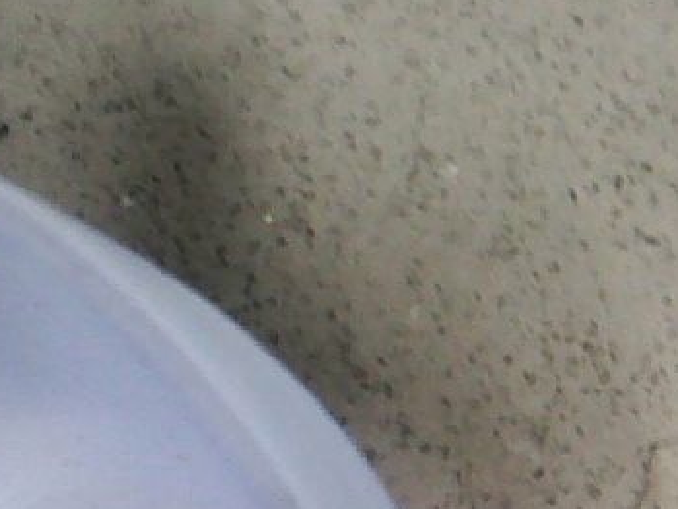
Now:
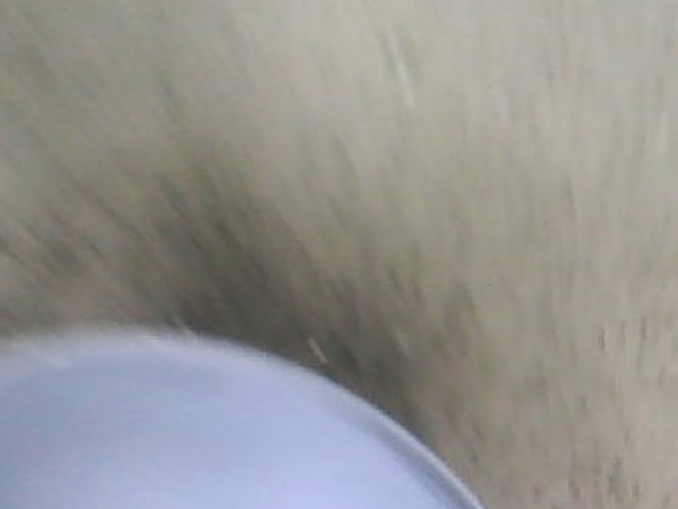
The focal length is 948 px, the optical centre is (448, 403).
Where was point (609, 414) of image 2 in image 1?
[582, 275]
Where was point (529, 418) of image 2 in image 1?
[497, 283]
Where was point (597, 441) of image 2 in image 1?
[570, 305]
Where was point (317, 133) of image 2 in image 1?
out of view
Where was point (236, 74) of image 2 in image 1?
out of view
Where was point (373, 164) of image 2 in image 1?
[321, 19]
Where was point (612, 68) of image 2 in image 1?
out of view
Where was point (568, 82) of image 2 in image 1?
out of view
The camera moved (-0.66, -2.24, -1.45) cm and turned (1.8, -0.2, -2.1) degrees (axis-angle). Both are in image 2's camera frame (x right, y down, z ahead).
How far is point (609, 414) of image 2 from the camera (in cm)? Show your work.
Match in image 1: (582, 275)
Lens distortion: small
With the camera's turn undone = (582, 275) rotated by (-1.8, 0.2, 2.1) degrees = (589, 310)
Shift in y = 310 - 414 = -104 px
Pixels from centre = 310 - 403 = -93 px
Depth = (focal length · move down - pixels from centre · move ahead) / shift = (948 · (-2.24) - (-93) · (-1.45)) / (-104) = (-2123.52 - 134.85) / (-104) = -2258.37 / (-104) = 21.7 cm
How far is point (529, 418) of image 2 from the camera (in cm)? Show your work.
Match in image 1: (497, 283)
Lens distortion: small
With the camera's turn undone = (497, 283) rotated by (-1.8, 0.2, 2.1) degrees = (504, 315)
Shift in y = 315 - 418 = -103 px
Pixels from centre = 315 - 403 = -88 px
Depth = (focal length · move down - pixels from centre · move ahead) / shift = (948 · (-2.24) - (-88) · (-1.45)) / (-103) = (-2123.52 - 127.6) / (-103) = -2251.12 / (-103) = 21.9 cm
